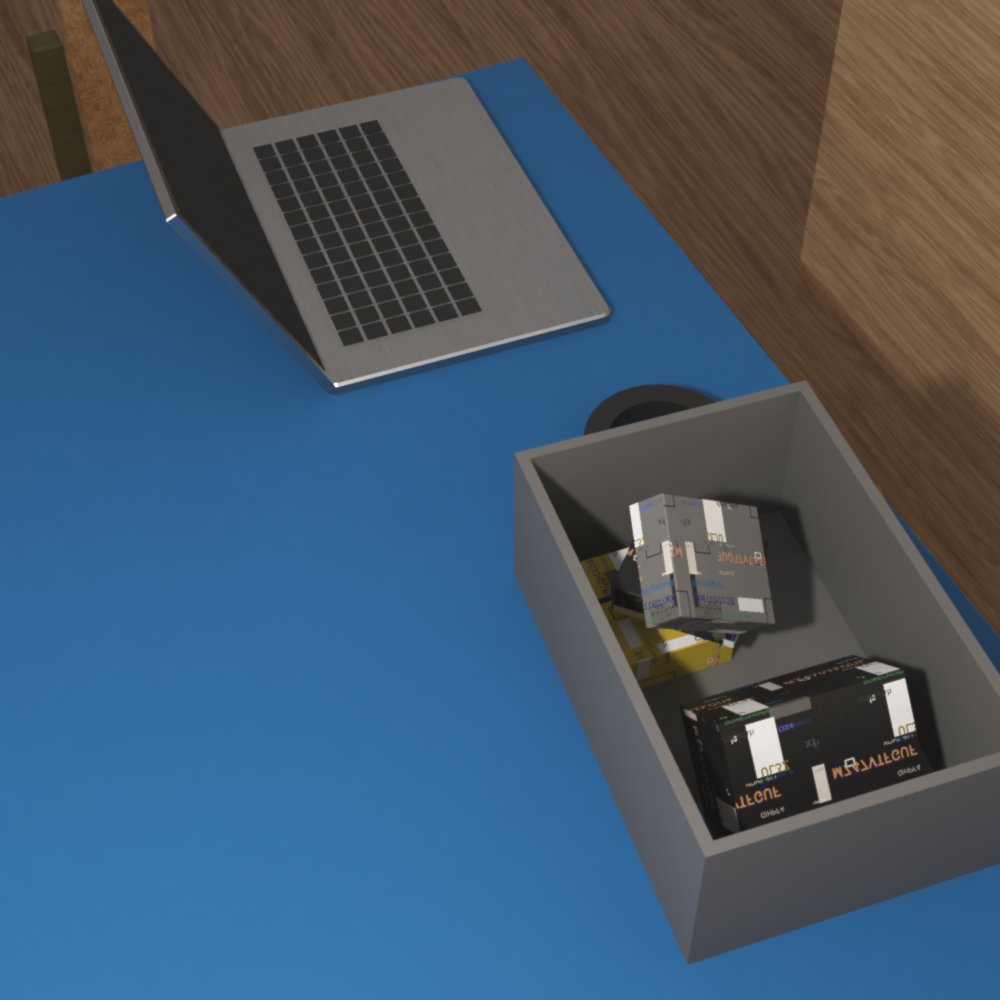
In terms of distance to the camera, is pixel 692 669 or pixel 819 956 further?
pixel 692 669

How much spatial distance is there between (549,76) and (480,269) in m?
1.757

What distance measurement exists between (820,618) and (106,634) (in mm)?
470

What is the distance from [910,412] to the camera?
182.0cm

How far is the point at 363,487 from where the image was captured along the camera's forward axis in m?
1.195

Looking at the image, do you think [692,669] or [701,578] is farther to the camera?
[692,669]

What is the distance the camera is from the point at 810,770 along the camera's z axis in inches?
37.59

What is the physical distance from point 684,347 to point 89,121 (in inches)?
48.52

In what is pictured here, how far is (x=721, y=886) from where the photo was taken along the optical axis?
894 mm

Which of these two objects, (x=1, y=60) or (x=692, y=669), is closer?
(x=692, y=669)

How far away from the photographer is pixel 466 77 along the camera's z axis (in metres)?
1.527

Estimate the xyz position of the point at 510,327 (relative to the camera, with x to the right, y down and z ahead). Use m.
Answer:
(0.008, -0.132, 1.288)

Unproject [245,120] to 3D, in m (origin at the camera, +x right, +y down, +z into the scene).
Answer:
(-0.439, -0.654, 2.910)

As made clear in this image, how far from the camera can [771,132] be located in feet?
9.447

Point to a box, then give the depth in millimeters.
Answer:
(801, 741), 953 millimeters

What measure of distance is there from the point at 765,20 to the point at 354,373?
209.9 centimetres

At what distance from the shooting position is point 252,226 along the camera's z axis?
1317mm

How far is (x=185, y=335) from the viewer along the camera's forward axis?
1.301 meters
